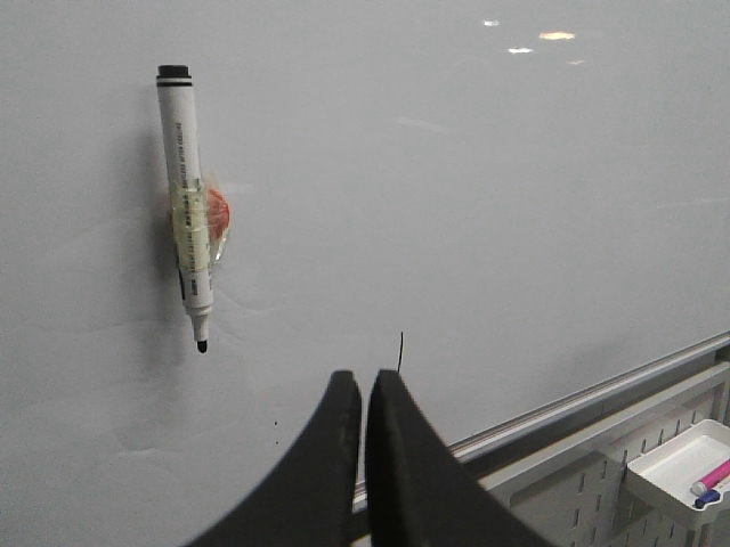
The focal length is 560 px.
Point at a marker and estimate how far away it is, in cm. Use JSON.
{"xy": [188, 198], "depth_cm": 25.7}
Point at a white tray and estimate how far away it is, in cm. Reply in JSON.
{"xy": [659, 478], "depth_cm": 64.2}
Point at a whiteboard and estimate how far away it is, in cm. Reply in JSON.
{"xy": [445, 176], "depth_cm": 37.4}
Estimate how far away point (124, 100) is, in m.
0.255
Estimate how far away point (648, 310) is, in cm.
56.9
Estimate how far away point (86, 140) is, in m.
0.250
